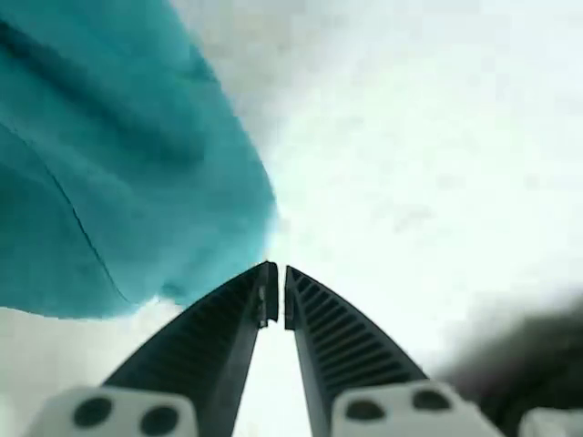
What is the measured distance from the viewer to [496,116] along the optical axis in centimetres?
16.9

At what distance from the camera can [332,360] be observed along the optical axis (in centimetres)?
9.1

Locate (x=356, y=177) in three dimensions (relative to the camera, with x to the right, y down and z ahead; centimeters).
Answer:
(2.5, -1.8, 18.0)

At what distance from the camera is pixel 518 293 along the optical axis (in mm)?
205

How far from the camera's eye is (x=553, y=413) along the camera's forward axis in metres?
0.19

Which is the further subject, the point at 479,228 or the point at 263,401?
the point at 263,401

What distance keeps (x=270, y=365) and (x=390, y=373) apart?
0.15m

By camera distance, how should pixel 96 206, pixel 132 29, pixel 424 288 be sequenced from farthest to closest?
pixel 424 288, pixel 96 206, pixel 132 29

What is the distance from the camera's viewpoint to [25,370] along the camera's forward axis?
0.23 m

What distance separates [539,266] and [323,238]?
4.14 inches

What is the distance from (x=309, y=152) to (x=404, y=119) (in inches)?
1.64

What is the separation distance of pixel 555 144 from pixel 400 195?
2.63 inches

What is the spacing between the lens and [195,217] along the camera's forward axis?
18.3 centimetres

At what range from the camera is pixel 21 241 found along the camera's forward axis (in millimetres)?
184

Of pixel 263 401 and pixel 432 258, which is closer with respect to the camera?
pixel 432 258

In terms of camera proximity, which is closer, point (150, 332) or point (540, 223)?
point (540, 223)

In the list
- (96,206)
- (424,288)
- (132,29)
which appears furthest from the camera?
(424,288)

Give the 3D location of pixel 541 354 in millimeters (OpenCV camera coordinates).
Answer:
(127, 72, 218)

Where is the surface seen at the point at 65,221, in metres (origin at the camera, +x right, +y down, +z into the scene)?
(-0.105, 0.001, 0.183)

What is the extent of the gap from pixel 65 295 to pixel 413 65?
7.29 inches

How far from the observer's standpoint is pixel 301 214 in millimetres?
188

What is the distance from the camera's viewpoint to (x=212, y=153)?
173 millimetres

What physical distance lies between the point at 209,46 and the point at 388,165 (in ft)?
0.29
